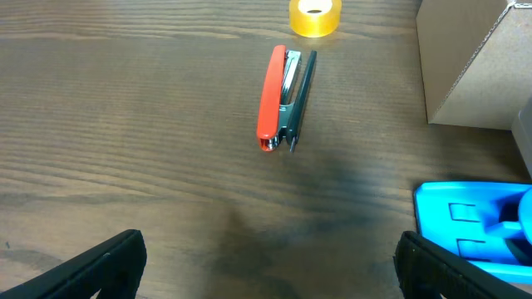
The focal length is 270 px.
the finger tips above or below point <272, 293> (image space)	Above.
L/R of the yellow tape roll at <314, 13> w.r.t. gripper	Right.
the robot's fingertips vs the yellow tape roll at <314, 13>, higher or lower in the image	Lower.
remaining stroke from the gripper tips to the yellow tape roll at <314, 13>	217 millimeters.
